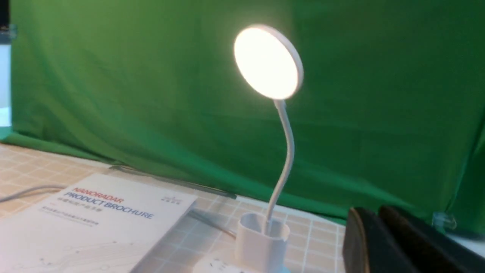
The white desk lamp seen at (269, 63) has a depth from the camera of 35.1 centimetres.
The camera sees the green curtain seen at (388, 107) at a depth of 60.7 centimetres.
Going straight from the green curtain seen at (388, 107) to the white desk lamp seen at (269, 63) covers 34.1 centimetres.
